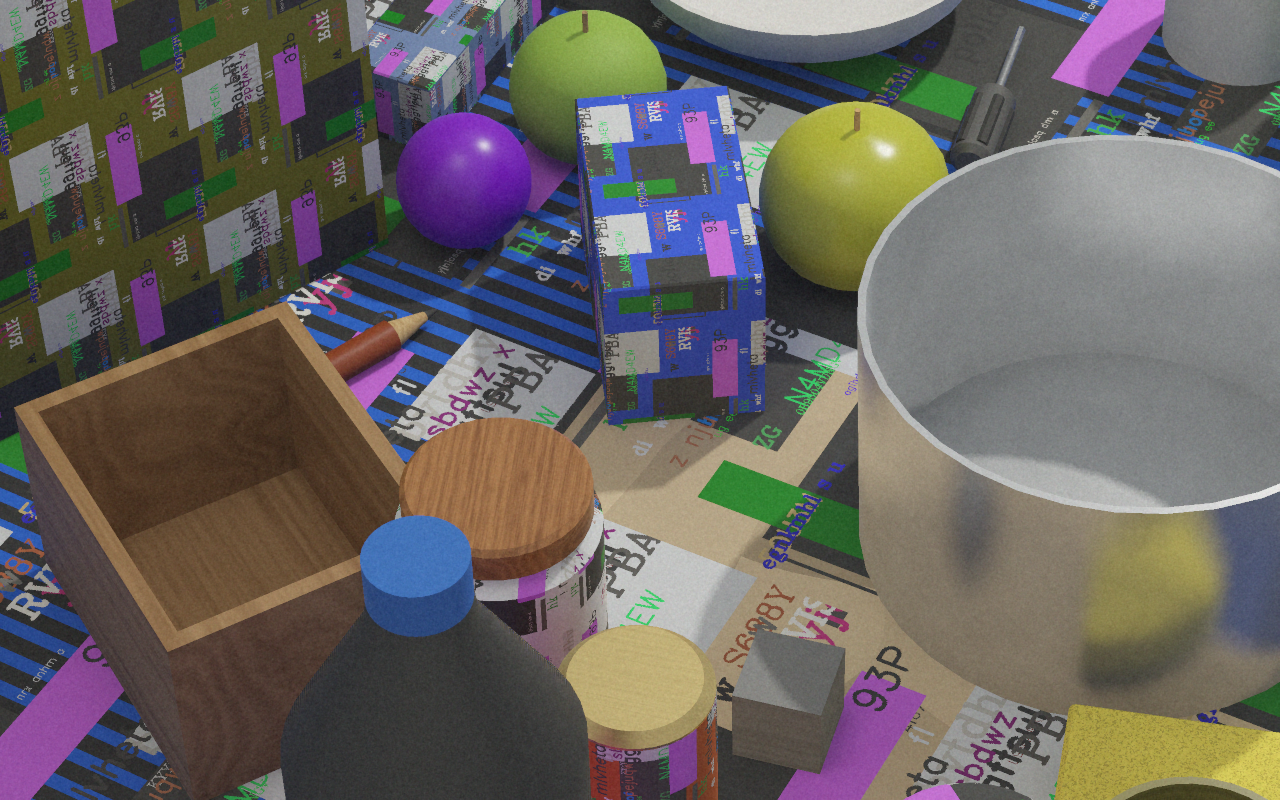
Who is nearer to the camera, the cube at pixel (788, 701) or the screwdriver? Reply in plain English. The cube is nearer the lens.
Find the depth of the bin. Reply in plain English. About 1.4 m.
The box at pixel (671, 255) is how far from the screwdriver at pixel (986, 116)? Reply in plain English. My estimate is 0.2 m.
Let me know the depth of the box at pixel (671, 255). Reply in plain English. That's 1.4 m.
